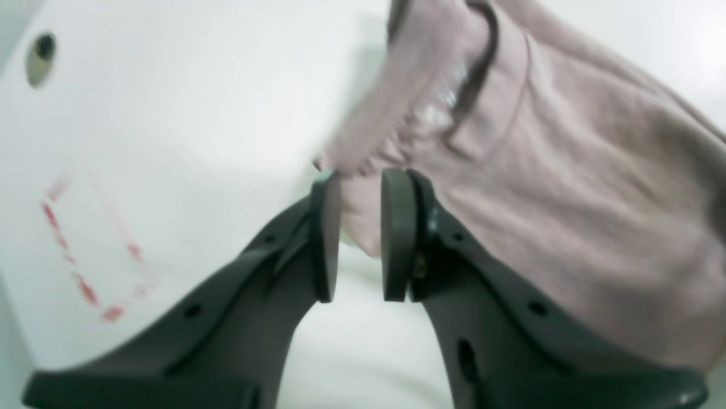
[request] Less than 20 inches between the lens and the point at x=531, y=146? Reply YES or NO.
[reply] YES.
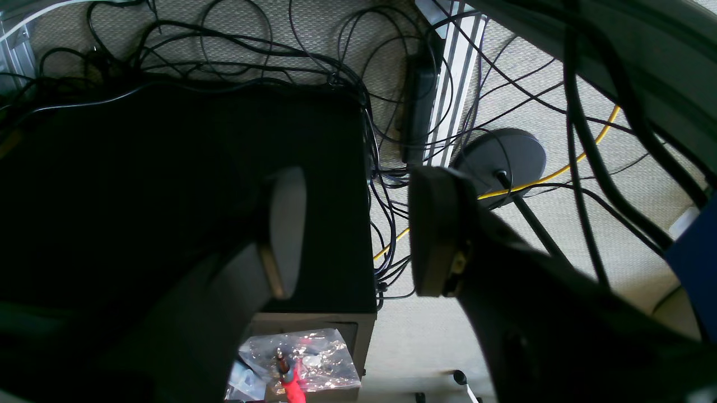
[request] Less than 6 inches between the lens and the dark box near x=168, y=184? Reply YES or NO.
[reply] NO.
